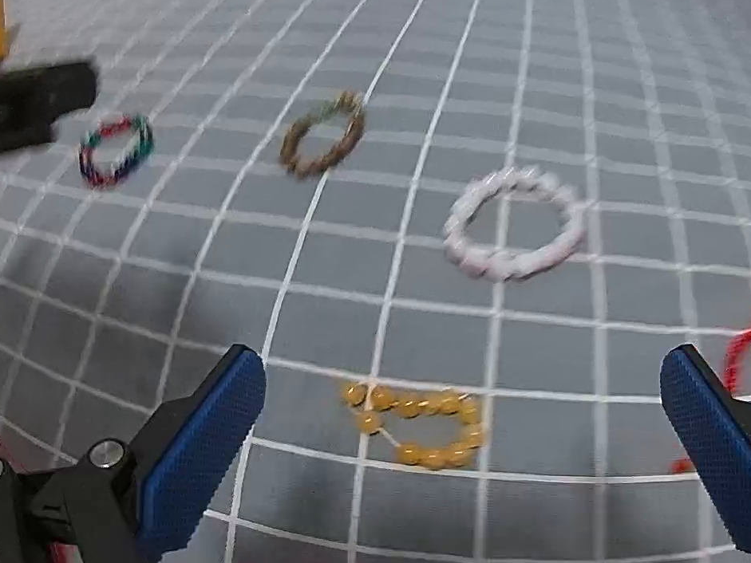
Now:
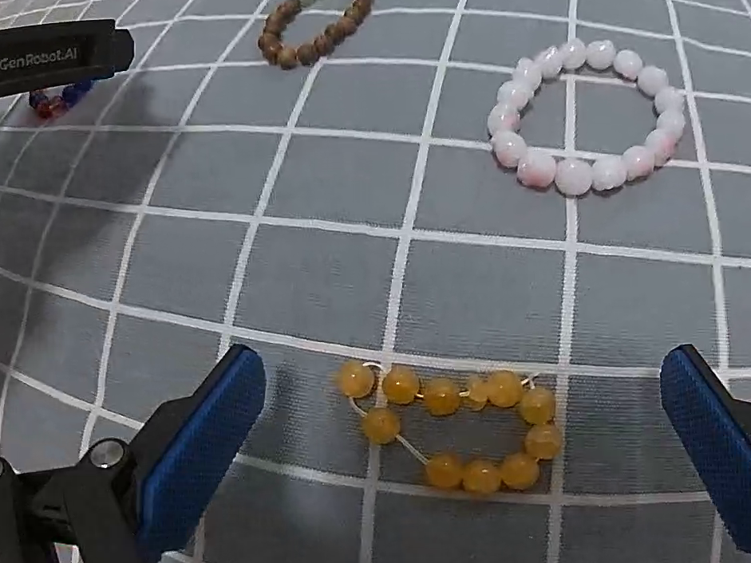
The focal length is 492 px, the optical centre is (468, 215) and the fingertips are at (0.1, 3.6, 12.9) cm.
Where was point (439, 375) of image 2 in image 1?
[407, 392]
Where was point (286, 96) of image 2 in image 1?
[302, 200]
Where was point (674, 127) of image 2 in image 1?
[576, 232]
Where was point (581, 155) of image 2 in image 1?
[507, 252]
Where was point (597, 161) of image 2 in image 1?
[518, 256]
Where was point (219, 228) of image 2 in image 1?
[256, 290]
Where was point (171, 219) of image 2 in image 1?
[219, 282]
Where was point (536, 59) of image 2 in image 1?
[481, 181]
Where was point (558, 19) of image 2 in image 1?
[500, 148]
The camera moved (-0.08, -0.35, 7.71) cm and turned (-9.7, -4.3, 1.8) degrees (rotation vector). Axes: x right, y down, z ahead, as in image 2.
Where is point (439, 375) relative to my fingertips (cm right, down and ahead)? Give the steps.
Same point in image 1: (407, 392)
Lens distortion: too large to triangulate
Depth by eye ≈ 12.9 cm
Right of the camera ≈ -0.8 cm
Down from the camera ≈ 4.4 cm
From the fingertips = (right, down, depth) - fingertips = (-0.8, 4.4, 12.9) - (0.1, 3.6, 12.9) = (-0.9, 0.8, 0.0) cm
Between the fingers? yes
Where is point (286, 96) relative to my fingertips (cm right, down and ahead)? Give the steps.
Same point in image 1: (302, 200)
Lens distortion: large, but it has little effect on this depth
Corrected for the turn = (302, 200) rotated by (9.7, 4.3, -1.8) degrees = (338, 121)
Disparity in x = 338 - 286 = 52 px
Pixels from centre = 338 - 468 = -130 px
Depth = (focal length * move right - pixels from centre * move ahead) / disparity = (492 * (-0.08) - (-130) * 7.71) / 52 = (-39.36 - (-1002.3)) / 52 = 962.94 / 52 = 18.5 cm
Right of the camera ≈ -7.3 cm
Down from the camera ≈ -4.8 cm
From the fingertips = (right, down, depth) - fingertips = (-7.3, -4.8, 18.5) - (0.1, 3.6, 12.9) = (-7.4, -8.4, 5.6) cm
Between the fingers? no
